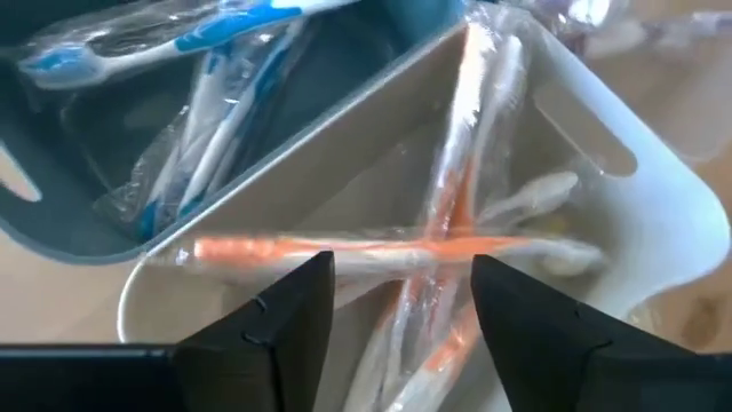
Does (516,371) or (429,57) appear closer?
(516,371)

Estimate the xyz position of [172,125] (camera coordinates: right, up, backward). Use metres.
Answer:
(-0.096, 0.041, -0.180)

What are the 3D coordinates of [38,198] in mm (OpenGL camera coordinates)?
(-115, 4, -128)

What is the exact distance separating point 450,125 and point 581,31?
0.074 metres

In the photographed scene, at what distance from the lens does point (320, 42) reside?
22.2cm

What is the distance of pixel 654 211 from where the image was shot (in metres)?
0.161

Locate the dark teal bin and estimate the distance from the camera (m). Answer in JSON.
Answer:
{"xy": [69, 218], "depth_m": 0.130}

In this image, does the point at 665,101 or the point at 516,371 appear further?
the point at 665,101

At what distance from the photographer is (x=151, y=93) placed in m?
0.180

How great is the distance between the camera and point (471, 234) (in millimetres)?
162

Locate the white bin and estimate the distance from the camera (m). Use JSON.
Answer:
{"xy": [641, 196], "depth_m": 0.164}

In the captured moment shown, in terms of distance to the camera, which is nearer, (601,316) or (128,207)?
(601,316)

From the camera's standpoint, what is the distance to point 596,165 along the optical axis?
171 mm

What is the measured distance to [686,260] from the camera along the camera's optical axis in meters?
0.148

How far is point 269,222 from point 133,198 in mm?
64

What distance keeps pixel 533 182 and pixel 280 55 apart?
0.466 feet

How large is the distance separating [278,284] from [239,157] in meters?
0.119

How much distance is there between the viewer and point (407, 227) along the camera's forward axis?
206 mm

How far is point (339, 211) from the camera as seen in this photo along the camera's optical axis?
19.9 centimetres
